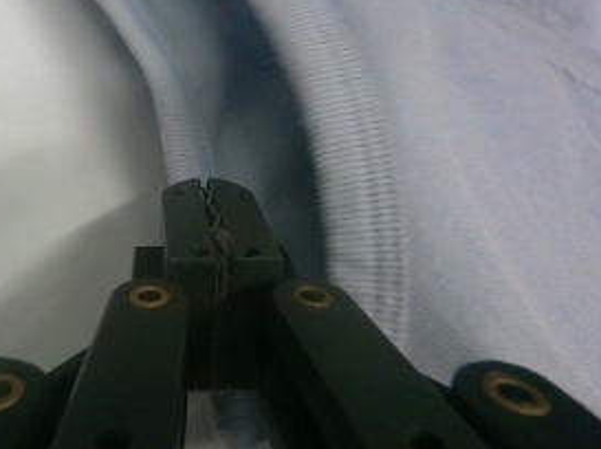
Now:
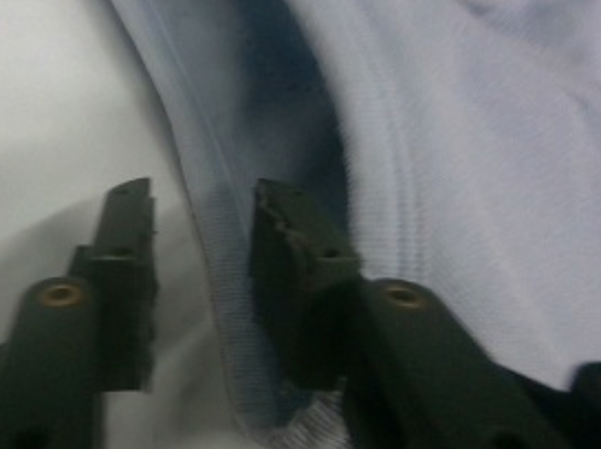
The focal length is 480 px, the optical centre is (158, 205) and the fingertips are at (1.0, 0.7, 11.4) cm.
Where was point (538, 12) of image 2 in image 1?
out of view
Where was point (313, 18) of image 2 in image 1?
[270, 9]
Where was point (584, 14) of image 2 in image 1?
out of view
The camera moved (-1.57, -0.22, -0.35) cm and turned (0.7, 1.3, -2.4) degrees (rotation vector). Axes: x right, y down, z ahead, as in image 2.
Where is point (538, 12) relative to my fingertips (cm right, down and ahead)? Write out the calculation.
In image 1: out of view, so can't triangulate
Estimated depth ≈ 22.4 cm
Right of the camera ≈ 17.9 cm
Down from the camera ≈ -9.1 cm
From the fingertips = (right, down, depth) - fingertips = (17.9, -9.1, 22.4) - (1.0, 0.7, 11.4) = (16.9, -9.8, 11.0) cm
Would closing now pinch that exact spot? no
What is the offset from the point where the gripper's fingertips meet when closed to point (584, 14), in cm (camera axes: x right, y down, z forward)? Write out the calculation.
In image 1: out of view, so can't triangulate
Estimated depth ≈ 22.7 cm
Right of the camera ≈ 20.4 cm
Down from the camera ≈ -9.1 cm
From the fingertips = (right, down, depth) - fingertips = (20.4, -9.1, 22.7) - (1.0, 0.7, 11.4) = (19.4, -9.8, 11.3) cm
Would closing now pinch that exact spot? no
